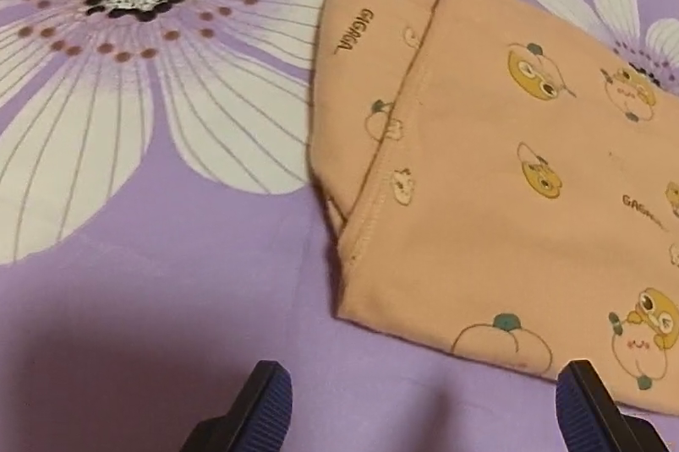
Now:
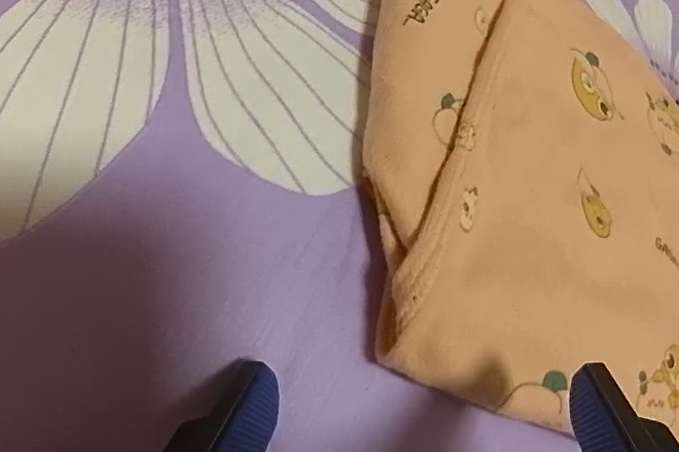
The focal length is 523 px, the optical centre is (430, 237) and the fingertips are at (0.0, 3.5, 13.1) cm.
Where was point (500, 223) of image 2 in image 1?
[436, 195]
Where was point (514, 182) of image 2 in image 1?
[448, 161]
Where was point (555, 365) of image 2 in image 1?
[506, 309]
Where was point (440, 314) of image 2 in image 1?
[380, 270]
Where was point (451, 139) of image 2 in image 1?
[382, 135]
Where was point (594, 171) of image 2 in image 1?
[538, 143]
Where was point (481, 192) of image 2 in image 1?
[414, 172]
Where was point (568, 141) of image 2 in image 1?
[506, 121]
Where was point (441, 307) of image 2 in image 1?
[381, 264]
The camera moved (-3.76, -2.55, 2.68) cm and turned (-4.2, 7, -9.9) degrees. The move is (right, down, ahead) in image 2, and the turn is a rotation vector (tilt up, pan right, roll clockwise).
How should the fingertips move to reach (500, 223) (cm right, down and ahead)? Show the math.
In image 1: (436, 195)
Lens distortion: small
Corrected for the turn = (436, 195) rotated by (4.2, -7, 9.9) degrees = (383, 152)
Shift in x = 383 − 500 = -117 px
Pixels from centre = 383 − 430 = -47 px
Depth = (focal length × move right − pixels from centre × move ahead) / shift = (523 × (-3.76) − (-47) × 2.68) / (-117) = (-1966.48 − (-125.96)) / (-117) = -1840.52 / (-117) = 15.7 cm
Right of the camera = (x − centre x) × depth / focal length = (500 − 430) × 15.7 / 523 = 2.1 cm
Down from the camera = (y − centre y) × depth / focal length = (223 − 237) × 15.7 / 523 = -0.4 cm
From the fingertips = (right, down, depth) − fingertips = (2.1, -0.4, 15.7) − (0.0, 3.5, 13.1) = (2.1, -3.9, 2.6) cm
Would the fingertips close on that exact spot? no
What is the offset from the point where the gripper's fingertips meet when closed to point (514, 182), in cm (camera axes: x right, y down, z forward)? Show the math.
In image 1: (448, 161)
Lens distortion: small
Corrected for the turn = (448, 161) rotated by (4.2, -7, 9.9) degrees = (400, 120)
Shift in x = 400 − 514 = -114 px
Pixels from centre = 400 − 430 = -30 px
Depth = (focal length × move right − pixels from centre × move ahead) / shift = (523 × (-3.76) − (-30) × 2.68) / (-114) = (-1966.48 − (-80.4)) / (-114) = -1886.08 / (-114) = 16.5 cm
Right of the camera = (x − centre x) × depth / focal length = (514 − 430) × 16.5 / 523 = 2.7 cm
Down from the camera = (y − centre y) × depth / focal length = (182 − 237) × 16.5 / 523 = -1.7 cm
From the fingertips = (right, down, depth) − fingertips = (2.7, -1.7, 16.5) − (0.0, 3.5, 13.1) = (2.7, -5.2, 3.4) cm
Would the fingertips close on that exact spot? no
